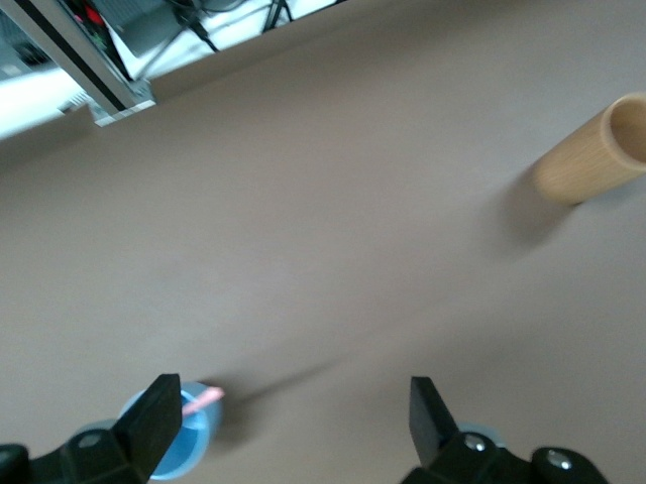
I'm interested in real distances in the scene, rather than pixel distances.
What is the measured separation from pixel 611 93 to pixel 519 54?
0.138m

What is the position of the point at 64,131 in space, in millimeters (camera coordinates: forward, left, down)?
(518, 350, -150)

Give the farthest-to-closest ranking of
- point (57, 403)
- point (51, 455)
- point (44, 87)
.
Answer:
point (44, 87)
point (57, 403)
point (51, 455)

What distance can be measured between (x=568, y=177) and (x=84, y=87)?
1.908ft

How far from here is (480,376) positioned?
18.44 inches

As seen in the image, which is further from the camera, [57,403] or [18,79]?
[18,79]

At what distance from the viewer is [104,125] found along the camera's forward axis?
52.1 centimetres

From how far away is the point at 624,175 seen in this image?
0.407 meters

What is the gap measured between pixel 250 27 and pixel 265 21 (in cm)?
2.3

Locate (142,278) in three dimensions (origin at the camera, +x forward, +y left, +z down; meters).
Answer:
(0.483, 0.227, 0.044)

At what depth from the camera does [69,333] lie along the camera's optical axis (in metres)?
0.468

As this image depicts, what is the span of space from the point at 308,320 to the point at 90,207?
0.316 meters

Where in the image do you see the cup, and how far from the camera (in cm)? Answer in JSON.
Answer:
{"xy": [182, 451], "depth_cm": 38.4}

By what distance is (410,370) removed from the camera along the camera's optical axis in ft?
1.536

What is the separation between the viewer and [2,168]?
507 millimetres

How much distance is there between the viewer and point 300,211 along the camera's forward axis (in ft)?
1.651

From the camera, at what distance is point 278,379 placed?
0.463m

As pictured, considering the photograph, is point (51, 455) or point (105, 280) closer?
point (51, 455)
